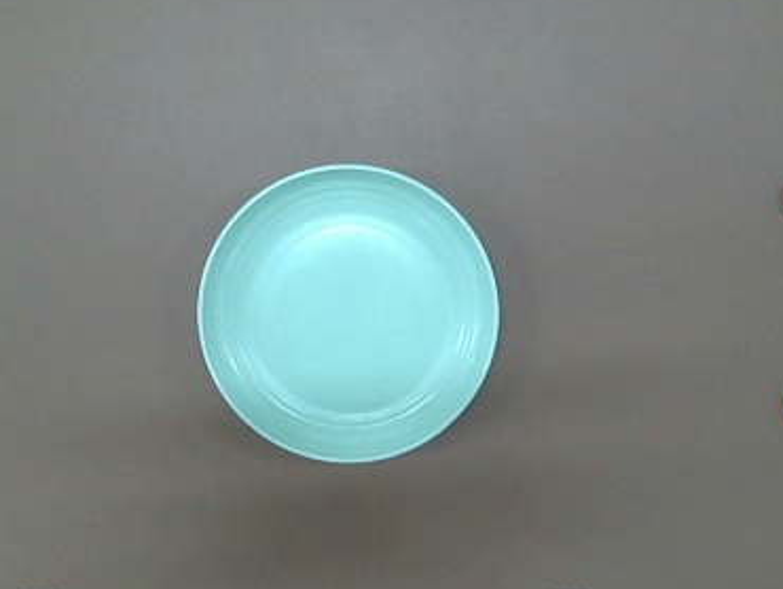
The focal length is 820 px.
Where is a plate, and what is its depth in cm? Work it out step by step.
Position in the image: (348, 316)
Edges: (197, 314), (498, 314)
Size in pixels = 498 - 197 = 301 px
Real size ≈ 19.7 cm
Distance from the camera = focal length · real size / size in pixels = 820 · 19.7 / 301 = 53.7 cm
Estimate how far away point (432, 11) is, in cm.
54.0
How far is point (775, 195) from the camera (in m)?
0.551
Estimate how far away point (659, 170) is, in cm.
55.0
